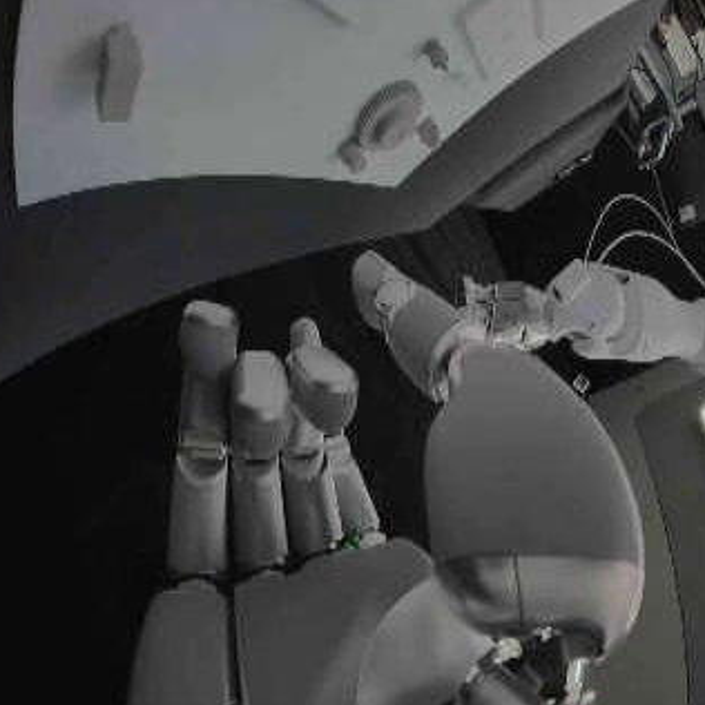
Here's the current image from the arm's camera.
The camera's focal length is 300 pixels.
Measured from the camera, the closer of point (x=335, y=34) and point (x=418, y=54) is point (x=335, y=34).
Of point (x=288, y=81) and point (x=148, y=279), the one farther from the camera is point (x=148, y=279).
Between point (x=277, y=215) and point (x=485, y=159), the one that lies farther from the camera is point (x=485, y=159).
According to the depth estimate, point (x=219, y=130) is 15.1 centimeters from the camera.
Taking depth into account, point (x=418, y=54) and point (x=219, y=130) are 14.2 centimeters apart.
